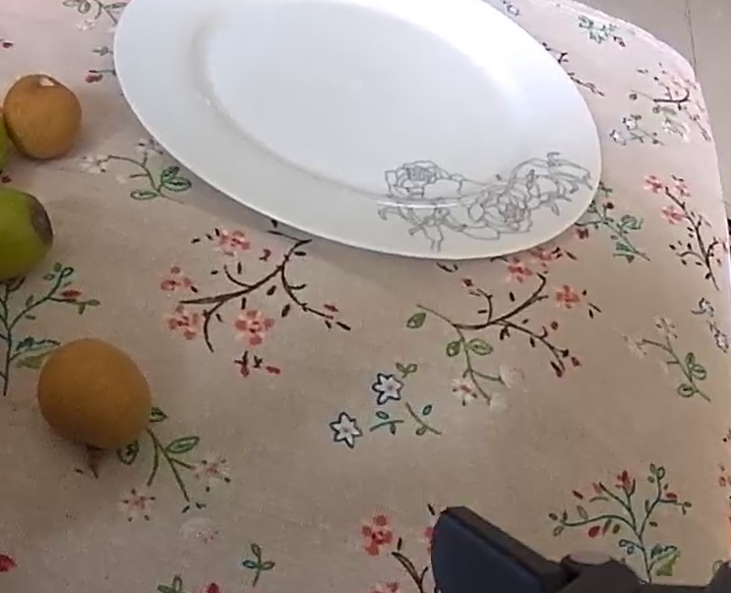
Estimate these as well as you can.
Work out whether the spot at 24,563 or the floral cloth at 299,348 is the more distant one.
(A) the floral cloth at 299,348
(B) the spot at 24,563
(A) the floral cloth at 299,348
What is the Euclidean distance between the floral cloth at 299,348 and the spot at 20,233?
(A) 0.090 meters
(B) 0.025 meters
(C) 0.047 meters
(A) 0.090 meters
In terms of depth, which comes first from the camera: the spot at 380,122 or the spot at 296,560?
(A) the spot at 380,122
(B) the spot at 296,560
(B) the spot at 296,560
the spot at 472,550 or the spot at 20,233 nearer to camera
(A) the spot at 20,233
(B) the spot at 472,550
(B) the spot at 472,550
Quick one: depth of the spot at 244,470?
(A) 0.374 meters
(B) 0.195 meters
(B) 0.195 meters
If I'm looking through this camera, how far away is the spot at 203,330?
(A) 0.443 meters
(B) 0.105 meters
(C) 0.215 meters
(C) 0.215 meters
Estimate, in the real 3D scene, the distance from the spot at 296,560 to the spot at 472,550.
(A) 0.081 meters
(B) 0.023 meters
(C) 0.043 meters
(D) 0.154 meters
(A) 0.081 meters
